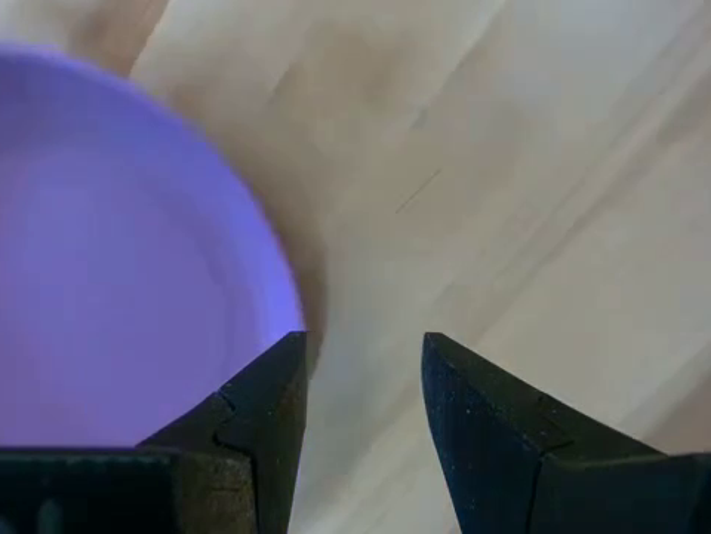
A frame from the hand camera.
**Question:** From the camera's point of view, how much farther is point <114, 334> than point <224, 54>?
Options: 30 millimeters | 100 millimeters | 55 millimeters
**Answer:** 30 millimeters

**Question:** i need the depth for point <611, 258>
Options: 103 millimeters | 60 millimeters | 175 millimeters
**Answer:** 175 millimeters

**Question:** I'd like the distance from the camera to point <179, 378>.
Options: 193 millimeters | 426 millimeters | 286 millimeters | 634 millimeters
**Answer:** 193 millimeters

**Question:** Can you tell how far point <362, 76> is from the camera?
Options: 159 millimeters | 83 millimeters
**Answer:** 159 millimeters

